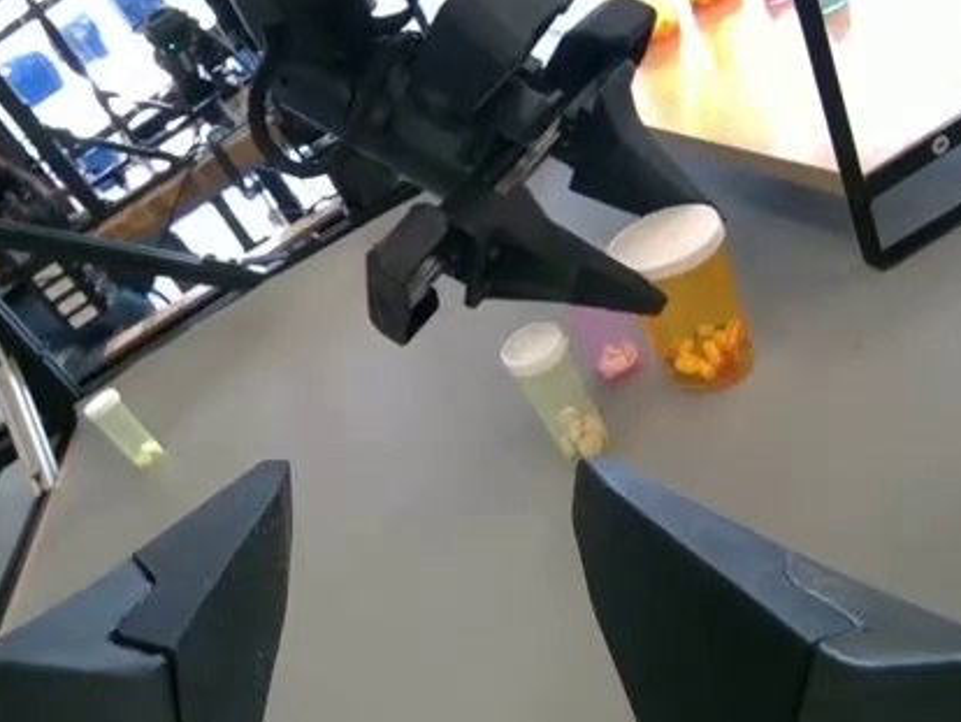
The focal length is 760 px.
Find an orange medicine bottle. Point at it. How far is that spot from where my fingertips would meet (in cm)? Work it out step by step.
Where the fingertips would meet: at (454, 507), depth ~ 10.9 cm
Orange medicine bottle: at (697, 307), depth ~ 29.1 cm
Ahead = object depth - fingertip depth = 29.1 - 10.9 = 18.2 cm
Right of the fingertips ~ 11.1 cm
Down from the fingertips ~ -4.5 cm
Distance = sqrt(ahead**2 + right**2 + down**2) = sqrt(18.2**2 + 11.1**2 + (-4.5)**2) = 21.8 cm
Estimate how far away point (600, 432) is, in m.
0.322
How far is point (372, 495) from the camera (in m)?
0.385
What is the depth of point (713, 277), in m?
0.285
